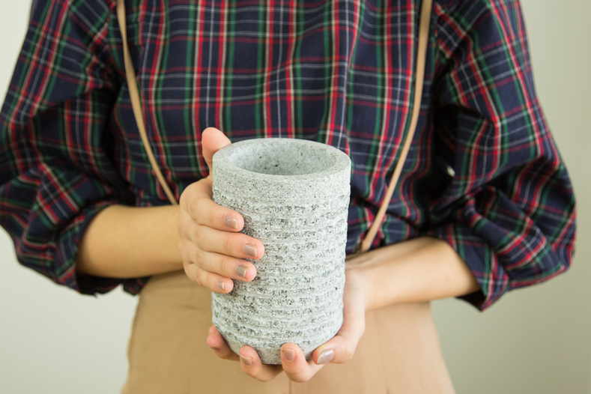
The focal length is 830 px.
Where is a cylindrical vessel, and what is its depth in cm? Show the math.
Position in the image: (290, 240)
Endpoints: (279, 363), (285, 138)
Size in the image = sqrt((285 - 279)^2 + (363 - 138)^2) = 225 px
True size ≈ 17.5 cm
Distance from the camera = focal length * true size / size in the image = 830 * 17.5 / 225 = 64.6 cm
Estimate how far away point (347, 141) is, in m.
0.81
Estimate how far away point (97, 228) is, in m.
0.88
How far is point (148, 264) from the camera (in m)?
0.86
